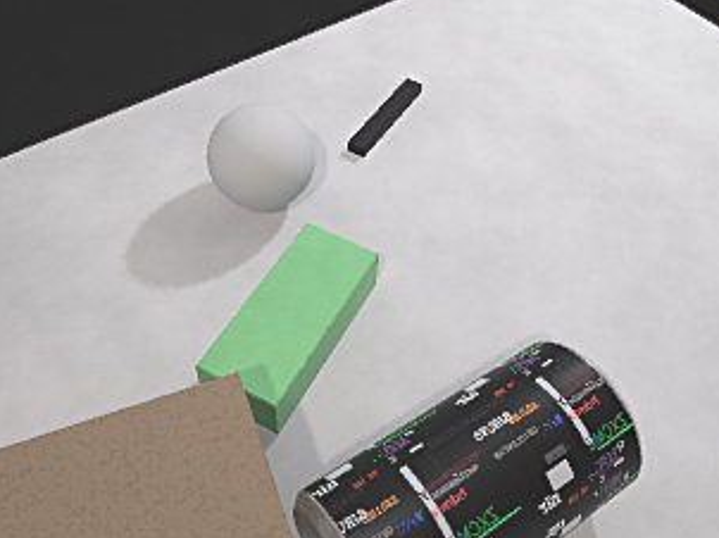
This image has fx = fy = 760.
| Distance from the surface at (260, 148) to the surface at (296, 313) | 86 mm |
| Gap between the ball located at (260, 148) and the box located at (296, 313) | 21 mm |
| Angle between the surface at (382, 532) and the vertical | 86 deg |
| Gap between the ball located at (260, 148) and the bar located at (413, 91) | 33 mm |
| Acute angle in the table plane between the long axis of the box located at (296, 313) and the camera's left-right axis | 62 deg |
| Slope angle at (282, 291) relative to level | 0 deg |
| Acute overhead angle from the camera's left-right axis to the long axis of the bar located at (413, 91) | 59 deg |
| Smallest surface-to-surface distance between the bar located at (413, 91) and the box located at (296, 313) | 78 mm |
